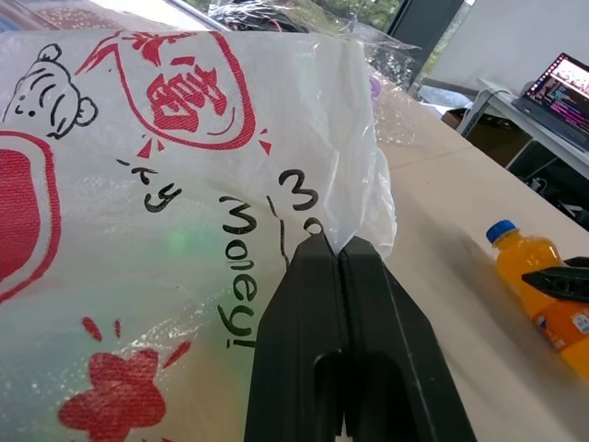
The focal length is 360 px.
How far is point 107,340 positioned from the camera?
89mm

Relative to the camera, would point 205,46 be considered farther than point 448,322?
No

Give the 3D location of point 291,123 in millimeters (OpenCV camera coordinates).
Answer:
(-1, -32, 118)

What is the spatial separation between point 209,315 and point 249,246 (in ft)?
0.075

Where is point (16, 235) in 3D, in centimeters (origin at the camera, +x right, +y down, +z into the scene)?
(-8.5, 0.4, 10.8)

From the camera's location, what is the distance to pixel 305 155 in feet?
0.367

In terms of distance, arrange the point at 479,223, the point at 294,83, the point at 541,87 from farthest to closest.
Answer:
1. the point at 541,87
2. the point at 479,223
3. the point at 294,83

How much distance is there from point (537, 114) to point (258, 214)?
1475mm

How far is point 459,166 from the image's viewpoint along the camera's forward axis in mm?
535

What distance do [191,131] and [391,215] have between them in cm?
7.4

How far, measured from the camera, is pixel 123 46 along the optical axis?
139 mm

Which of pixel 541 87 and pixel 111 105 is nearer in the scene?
pixel 111 105

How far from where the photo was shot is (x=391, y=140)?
0.487 m

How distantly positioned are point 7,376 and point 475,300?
322mm

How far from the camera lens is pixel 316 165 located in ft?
0.358

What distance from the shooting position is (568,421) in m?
0.254

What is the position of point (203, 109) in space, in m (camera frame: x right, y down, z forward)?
(-0.032, -0.040, 0.128)

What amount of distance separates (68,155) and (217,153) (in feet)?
0.168

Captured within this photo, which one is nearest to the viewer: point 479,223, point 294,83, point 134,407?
point 134,407

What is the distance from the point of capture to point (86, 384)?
0.085 meters

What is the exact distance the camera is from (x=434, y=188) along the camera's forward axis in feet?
1.460

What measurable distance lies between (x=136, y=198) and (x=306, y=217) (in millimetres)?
57
